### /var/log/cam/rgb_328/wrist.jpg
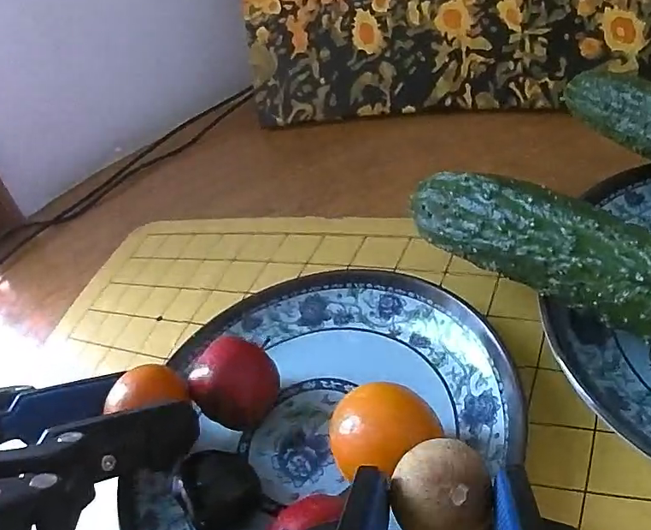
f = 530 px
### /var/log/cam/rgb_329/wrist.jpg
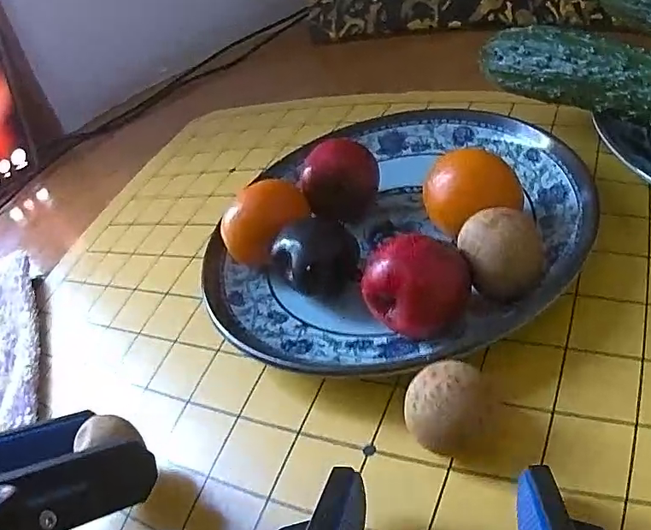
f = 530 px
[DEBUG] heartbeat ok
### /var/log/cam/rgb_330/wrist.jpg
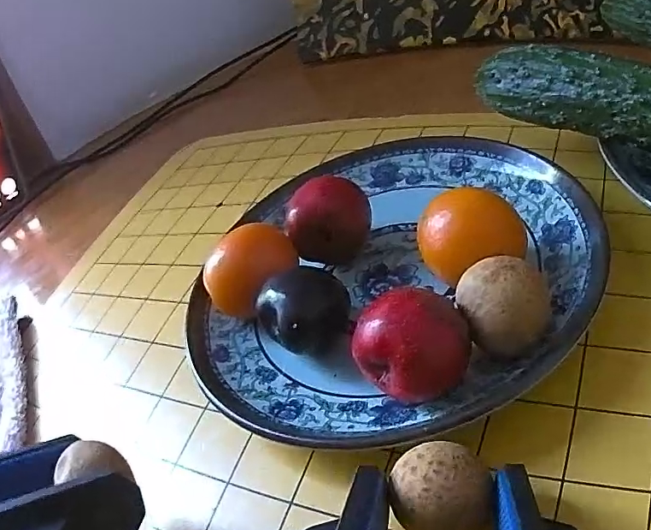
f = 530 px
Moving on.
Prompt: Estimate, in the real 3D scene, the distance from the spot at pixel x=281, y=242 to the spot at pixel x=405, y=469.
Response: 9.5 cm.

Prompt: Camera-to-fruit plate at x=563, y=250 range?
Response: 16.1 cm.

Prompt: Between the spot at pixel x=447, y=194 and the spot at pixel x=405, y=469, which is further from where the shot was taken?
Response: The spot at pixel x=447, y=194.

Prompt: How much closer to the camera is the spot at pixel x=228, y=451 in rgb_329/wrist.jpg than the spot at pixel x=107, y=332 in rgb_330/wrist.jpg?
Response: 7.7 cm.

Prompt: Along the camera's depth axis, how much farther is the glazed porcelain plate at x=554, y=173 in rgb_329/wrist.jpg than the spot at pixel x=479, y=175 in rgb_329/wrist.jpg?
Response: 2.5 cm.

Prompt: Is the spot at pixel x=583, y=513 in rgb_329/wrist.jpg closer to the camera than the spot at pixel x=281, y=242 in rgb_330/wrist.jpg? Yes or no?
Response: Yes.

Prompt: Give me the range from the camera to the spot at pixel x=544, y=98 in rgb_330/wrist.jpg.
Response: 18.1 cm.

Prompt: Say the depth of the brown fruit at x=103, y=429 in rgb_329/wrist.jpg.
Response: 14.0 cm.

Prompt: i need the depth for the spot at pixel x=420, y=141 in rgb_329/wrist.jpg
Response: 23.7 cm.

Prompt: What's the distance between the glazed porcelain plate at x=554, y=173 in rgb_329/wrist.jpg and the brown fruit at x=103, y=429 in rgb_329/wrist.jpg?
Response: 18.0 cm.

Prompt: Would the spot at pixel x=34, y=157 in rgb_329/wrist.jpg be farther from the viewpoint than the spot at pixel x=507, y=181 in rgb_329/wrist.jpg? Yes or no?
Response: Yes.

